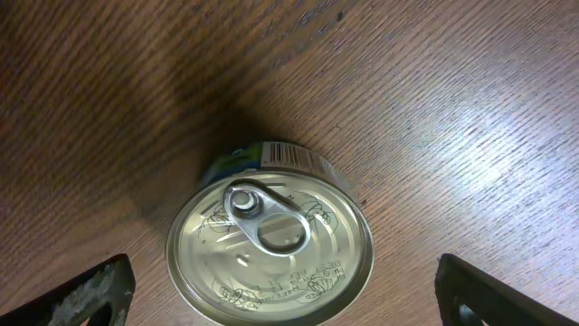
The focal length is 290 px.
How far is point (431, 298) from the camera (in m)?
0.161
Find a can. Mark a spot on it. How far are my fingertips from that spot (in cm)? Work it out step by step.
Where the fingertips would meet: at (286, 269), depth ≈ 9.5 cm
Can: at (270, 253), depth ≈ 10.8 cm
Ahead = object depth - fingertip depth = 10.8 - 9.5 = 1.3 cm
Right of the fingertips ≈ -0.6 cm
Down from the fingertips ≈ -0.1 cm
Total distance = √(ahead² + right² + down²) = √(1.3² + (-0.6)² + (-0.1)²) = 1.4 cm
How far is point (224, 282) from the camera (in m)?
0.114
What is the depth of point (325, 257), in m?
0.111
